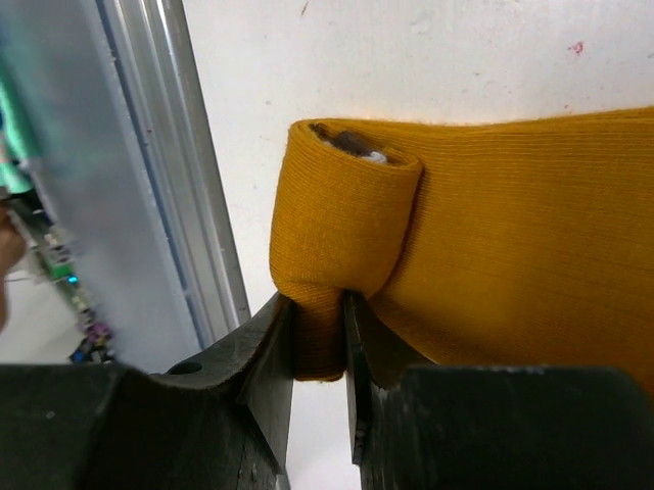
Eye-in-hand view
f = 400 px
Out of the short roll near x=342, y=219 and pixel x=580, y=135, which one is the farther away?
short roll near x=342, y=219
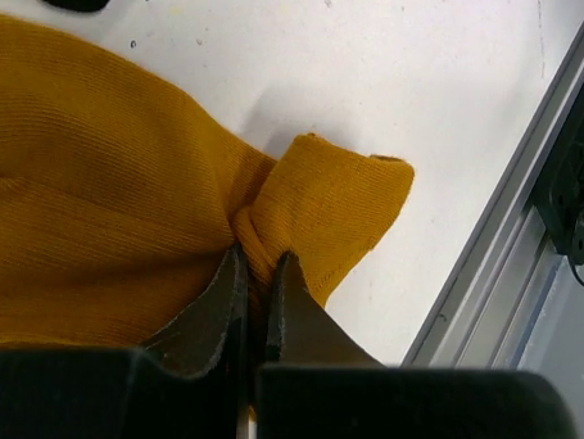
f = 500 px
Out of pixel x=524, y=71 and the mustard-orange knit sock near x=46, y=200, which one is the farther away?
pixel x=524, y=71
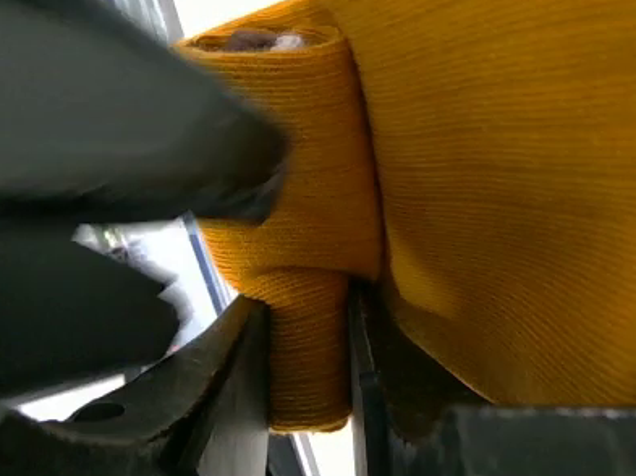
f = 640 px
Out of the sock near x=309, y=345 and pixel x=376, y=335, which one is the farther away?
sock near x=309, y=345
